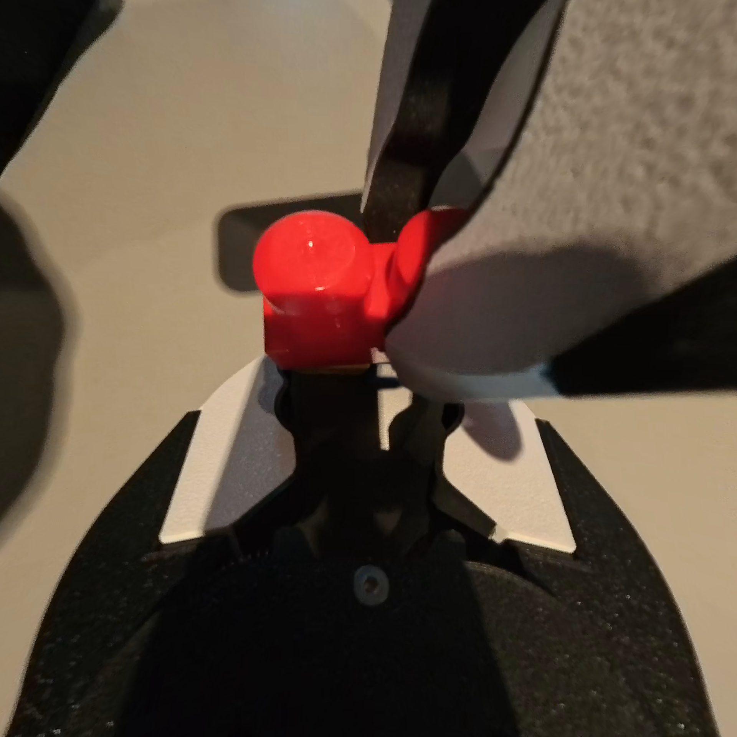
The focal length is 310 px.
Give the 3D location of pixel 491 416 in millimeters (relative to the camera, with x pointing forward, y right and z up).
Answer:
(87, 35, -14)

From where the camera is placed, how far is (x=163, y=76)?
18.1 centimetres

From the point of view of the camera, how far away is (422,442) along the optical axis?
14.1 centimetres

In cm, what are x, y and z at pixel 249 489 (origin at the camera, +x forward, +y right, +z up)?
(6.7, -2.6, -2.6)

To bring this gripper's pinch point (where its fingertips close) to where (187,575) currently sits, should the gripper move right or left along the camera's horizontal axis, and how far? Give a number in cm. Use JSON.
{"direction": "left", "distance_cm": 3.0}

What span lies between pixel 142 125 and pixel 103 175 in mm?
38

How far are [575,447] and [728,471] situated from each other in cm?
7.4

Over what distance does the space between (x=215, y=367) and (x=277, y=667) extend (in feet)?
0.41

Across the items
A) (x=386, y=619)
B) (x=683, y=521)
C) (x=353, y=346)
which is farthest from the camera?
(x=683, y=521)

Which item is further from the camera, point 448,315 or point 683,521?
point 683,521

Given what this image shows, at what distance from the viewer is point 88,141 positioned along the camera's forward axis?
168mm

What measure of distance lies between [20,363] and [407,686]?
0.19 m

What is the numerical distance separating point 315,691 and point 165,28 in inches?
12.39

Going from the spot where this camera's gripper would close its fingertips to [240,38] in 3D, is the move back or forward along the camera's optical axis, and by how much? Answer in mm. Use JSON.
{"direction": "forward", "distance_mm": 48}

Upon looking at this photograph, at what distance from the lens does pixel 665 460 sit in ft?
0.48

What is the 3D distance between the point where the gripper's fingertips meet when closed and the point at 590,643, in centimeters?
11.6

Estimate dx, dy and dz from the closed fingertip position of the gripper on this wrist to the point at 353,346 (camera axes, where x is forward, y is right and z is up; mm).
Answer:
(-55, -4, -4)

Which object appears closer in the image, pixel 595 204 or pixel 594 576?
pixel 595 204

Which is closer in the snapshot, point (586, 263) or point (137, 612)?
point (586, 263)

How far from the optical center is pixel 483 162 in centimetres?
17.3

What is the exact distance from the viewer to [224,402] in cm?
9.0

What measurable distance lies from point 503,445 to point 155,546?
0.08 m

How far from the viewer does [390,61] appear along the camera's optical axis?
0.204 feet

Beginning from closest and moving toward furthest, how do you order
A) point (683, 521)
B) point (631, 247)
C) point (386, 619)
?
1. point (631, 247)
2. point (386, 619)
3. point (683, 521)

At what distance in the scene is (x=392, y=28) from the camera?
0.06 meters

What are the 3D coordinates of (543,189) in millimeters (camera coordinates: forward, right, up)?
(29, 17, 17)

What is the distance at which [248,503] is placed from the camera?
64mm
